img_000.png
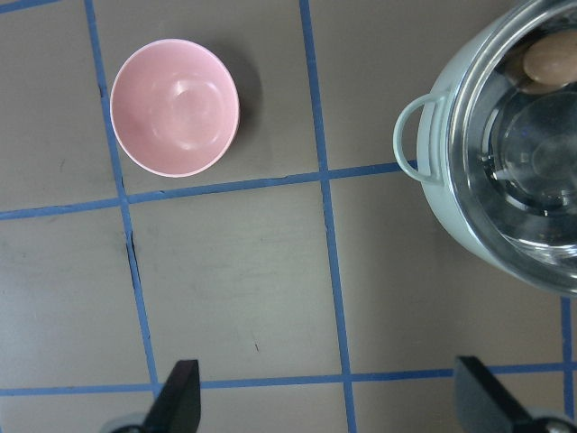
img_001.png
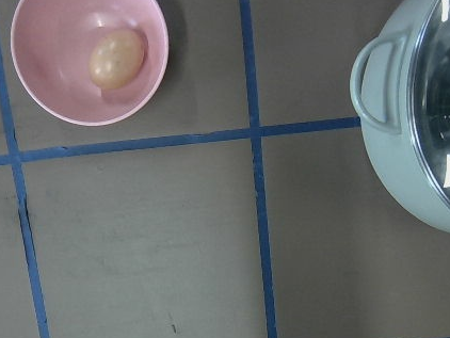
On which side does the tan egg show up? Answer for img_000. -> Right
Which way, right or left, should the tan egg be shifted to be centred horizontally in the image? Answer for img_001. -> Right
